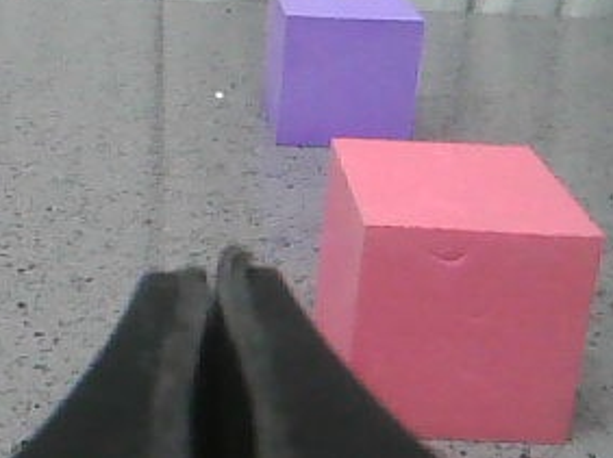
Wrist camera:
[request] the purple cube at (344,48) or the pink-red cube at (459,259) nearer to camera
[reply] pink-red cube
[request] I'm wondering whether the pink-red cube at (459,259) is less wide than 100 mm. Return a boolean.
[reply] true
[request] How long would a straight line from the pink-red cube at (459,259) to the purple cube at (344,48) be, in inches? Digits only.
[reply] 8.2
